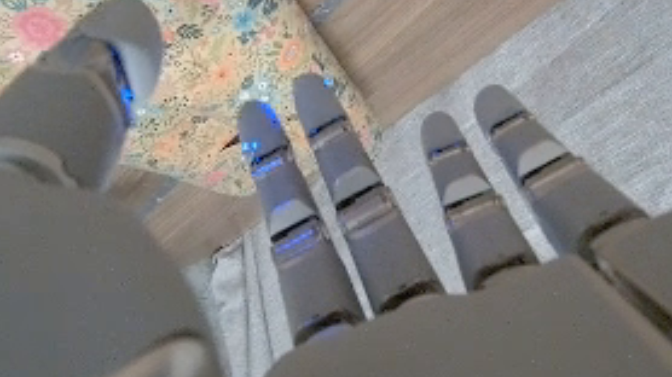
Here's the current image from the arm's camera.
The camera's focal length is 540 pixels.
camera-to-spot at pixel (612, 109) distance: 19.4 inches
the spot at pixel (233, 170) depth from viewpoint: 19.4 inches
the spot at pixel (542, 49)–the spot at pixel (242, 361) distance: 28.7 inches
more remote of the spot at pixel (508, 47) and the spot at pixel (395, 148): the spot at pixel (395, 148)
farther of the spot at pixel (242, 361) and the spot at pixel (610, 66): the spot at pixel (242, 361)
estimated 3D distance, the spot at pixel (610, 66) to the spot at pixel (508, 47): 4.4 inches
sensor-to-spot at pixel (542, 49) distance: 21.3 inches
